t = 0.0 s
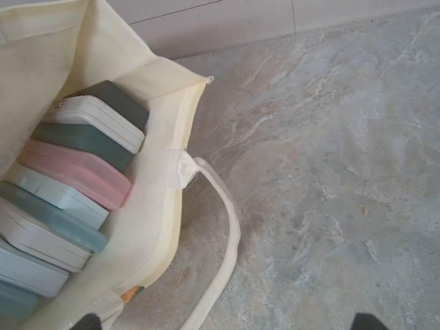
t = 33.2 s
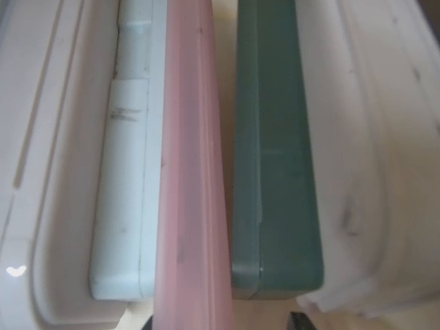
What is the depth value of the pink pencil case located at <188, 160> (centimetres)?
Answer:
8.7
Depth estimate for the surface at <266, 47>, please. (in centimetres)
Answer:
11.7
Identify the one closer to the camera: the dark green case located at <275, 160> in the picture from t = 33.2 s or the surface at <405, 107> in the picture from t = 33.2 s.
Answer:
surface at <405, 107> in the picture from t = 33.2 s
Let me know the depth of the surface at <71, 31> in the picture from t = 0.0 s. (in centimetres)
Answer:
26.9
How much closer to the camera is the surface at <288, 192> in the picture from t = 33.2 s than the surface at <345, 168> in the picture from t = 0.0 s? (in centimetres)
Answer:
24.8
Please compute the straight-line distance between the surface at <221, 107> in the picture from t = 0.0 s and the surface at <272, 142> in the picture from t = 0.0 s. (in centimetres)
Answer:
11.5
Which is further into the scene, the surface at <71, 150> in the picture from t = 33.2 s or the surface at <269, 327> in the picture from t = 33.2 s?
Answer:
surface at <269, 327> in the picture from t = 33.2 s
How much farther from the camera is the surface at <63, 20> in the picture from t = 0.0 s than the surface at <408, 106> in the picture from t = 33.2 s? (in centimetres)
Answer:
18.3
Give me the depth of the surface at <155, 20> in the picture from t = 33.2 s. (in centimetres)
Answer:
12.6
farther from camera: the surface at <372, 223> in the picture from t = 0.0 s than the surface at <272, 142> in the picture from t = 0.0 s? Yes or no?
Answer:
no
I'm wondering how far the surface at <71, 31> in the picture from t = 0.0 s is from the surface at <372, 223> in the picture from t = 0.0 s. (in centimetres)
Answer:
35.7
